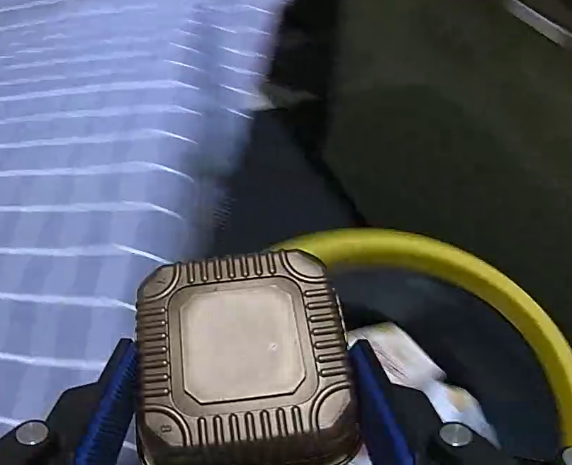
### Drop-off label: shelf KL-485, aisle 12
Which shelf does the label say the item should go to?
It should go to shelf KL-485.

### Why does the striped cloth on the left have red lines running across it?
The lines on that cloth are white, not red.

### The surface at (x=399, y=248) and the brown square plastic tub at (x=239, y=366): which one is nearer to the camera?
brown square plastic tub at (x=239, y=366)

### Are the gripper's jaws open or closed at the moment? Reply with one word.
Open

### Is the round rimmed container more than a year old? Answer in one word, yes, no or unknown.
Unknown

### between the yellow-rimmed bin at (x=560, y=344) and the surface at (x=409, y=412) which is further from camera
yellow-rimmed bin at (x=560, y=344)

